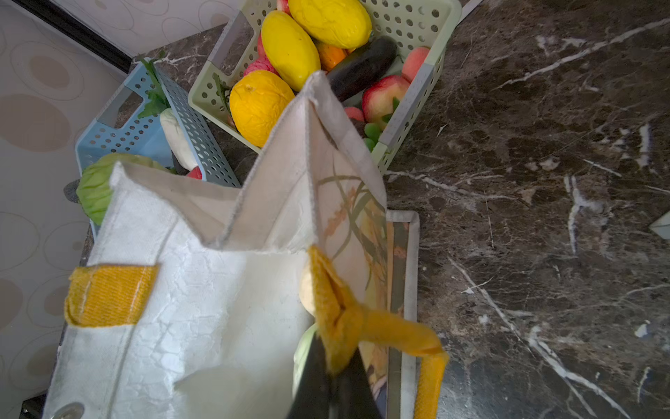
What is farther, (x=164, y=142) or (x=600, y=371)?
(x=164, y=142)

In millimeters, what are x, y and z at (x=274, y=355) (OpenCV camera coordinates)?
(-64, 147, 247)

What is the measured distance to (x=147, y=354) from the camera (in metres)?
0.18

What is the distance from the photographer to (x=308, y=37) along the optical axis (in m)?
0.28

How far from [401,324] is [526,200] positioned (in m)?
0.23

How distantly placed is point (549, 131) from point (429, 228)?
0.15 m

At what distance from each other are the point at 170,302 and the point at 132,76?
1.361ft

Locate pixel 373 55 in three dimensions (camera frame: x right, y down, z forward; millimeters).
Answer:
(46, -169, 279)

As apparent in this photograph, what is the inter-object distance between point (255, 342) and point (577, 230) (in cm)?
32.9

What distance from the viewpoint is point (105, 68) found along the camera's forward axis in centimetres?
58.3

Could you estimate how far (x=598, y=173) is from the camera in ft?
0.73

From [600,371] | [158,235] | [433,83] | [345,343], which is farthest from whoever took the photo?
[433,83]

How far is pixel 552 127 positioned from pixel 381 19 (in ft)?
0.71

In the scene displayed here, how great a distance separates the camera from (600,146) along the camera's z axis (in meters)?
0.23

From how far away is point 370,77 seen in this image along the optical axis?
286mm

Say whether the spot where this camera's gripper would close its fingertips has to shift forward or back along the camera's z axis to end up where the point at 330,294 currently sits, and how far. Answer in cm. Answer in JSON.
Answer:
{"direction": "back", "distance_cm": 1.9}

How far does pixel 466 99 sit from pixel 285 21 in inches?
9.12

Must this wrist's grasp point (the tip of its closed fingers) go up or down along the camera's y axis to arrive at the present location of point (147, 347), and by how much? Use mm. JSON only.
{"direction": "down", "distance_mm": 48}

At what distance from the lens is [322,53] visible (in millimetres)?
301

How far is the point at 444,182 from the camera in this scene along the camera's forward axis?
0.883 ft

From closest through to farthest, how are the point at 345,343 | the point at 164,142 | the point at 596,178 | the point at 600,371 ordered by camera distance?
the point at 345,343 → the point at 600,371 → the point at 596,178 → the point at 164,142

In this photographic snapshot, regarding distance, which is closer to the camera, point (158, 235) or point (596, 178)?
point (158, 235)

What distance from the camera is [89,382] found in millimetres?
161

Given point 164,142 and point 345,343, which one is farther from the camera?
point 164,142

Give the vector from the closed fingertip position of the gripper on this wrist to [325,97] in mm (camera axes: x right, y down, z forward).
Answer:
(-3, -93, 3)

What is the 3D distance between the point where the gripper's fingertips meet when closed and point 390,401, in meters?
0.21

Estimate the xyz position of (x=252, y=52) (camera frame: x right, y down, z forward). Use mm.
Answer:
(-129, -227, 366)
